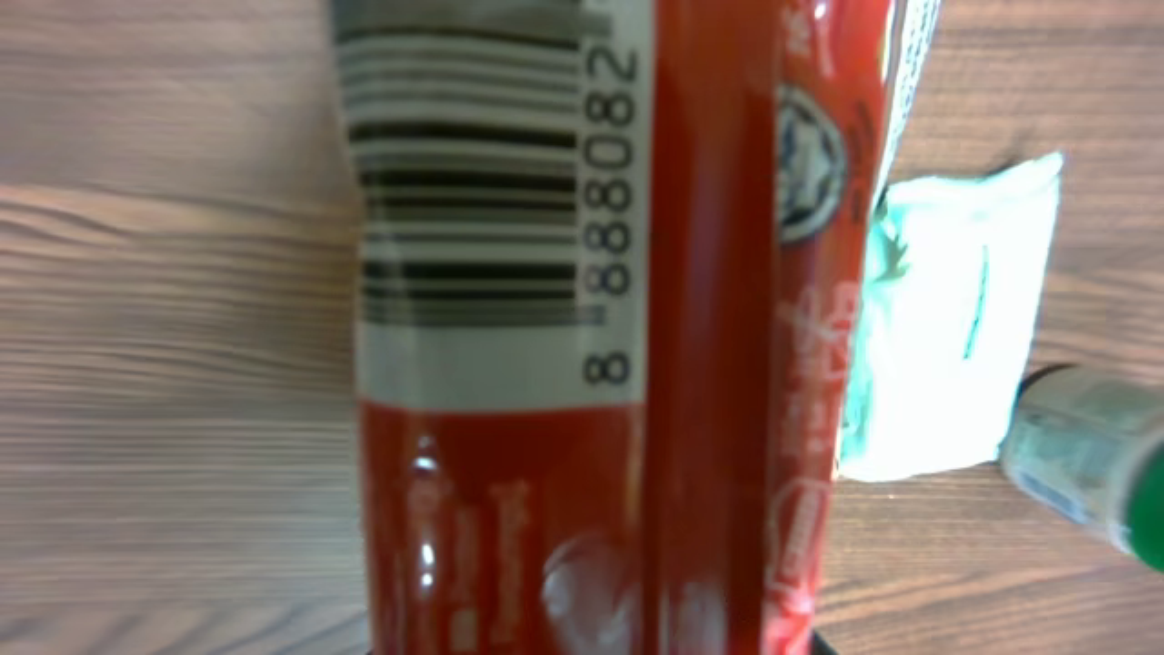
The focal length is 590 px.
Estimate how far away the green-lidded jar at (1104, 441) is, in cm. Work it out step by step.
True size ≈ 6.5 cm
Endpoints: (1078, 521), (1124, 381)
Size in pixels = √((1124 - 1078)² + (521 - 381)²) = 147 px
Depth = focal length · true size / size in pixels = 590 · 6.5 / 147 = 26.1 cm
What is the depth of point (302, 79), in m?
0.191
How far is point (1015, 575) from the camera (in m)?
0.318
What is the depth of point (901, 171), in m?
0.240
